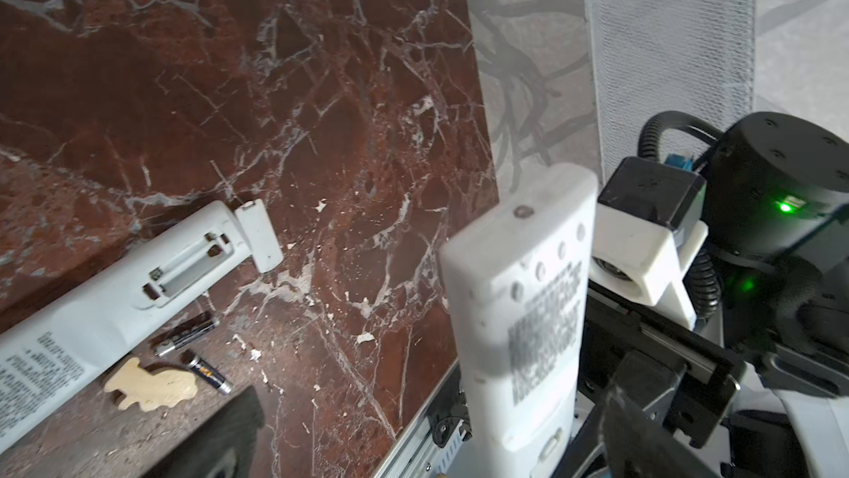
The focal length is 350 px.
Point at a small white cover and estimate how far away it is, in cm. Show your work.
Location: (256, 231)
Opposite edges: (246, 202), (274, 268)
Apparent size = √((274 − 246)² + (268 − 202)²) = 72 px
Real size ≈ 6.1 cm
Depth = focal length × real size ÷ apparent size = 350 × 6.1 ÷ 72 = 29.7 cm
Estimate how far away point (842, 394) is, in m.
0.197
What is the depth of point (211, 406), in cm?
28.6
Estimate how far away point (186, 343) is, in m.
0.266
